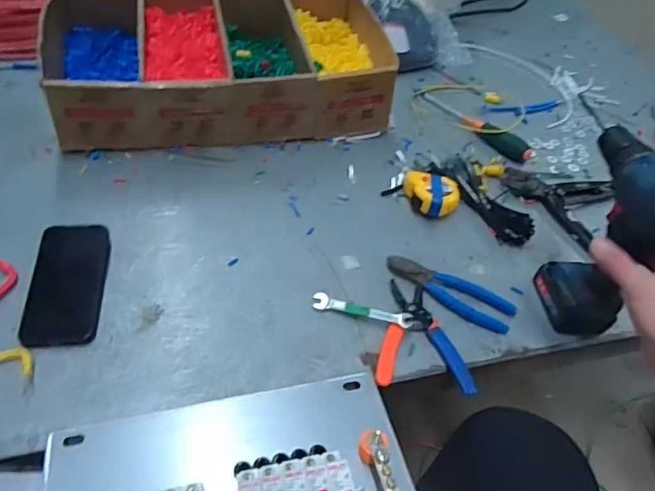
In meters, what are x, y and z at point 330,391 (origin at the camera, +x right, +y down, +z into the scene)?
(0.003, 0.154, 0.544)

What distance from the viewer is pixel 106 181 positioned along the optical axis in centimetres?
73.3

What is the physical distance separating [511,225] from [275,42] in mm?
581

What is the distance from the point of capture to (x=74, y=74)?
847mm

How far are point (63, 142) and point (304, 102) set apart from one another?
0.369 metres

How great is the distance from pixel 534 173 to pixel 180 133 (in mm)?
576

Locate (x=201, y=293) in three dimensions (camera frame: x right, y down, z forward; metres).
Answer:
(-0.155, 0.059, 0.620)

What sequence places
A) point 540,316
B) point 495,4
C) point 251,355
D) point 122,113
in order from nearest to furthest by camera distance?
point 251,355, point 540,316, point 122,113, point 495,4

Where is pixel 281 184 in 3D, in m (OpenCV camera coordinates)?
(-0.071, -0.093, 0.774)

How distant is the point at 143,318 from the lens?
0.585 metres

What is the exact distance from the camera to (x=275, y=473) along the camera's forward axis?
0.413m

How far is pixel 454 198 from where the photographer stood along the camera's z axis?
75.1 centimetres

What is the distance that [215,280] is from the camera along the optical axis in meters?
0.636

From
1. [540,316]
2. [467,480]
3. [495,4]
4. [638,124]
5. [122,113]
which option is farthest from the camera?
[495,4]

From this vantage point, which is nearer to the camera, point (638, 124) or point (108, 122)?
point (108, 122)

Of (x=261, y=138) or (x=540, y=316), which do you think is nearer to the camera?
(x=540, y=316)

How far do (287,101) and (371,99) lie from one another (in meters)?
0.138

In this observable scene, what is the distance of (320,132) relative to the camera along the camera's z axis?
0.834 m

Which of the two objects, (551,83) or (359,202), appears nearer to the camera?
(359,202)

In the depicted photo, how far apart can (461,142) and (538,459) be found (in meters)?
0.560

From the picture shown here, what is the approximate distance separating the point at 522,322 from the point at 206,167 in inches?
19.59

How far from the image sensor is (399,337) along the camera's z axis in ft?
1.968

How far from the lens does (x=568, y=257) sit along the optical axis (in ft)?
2.402
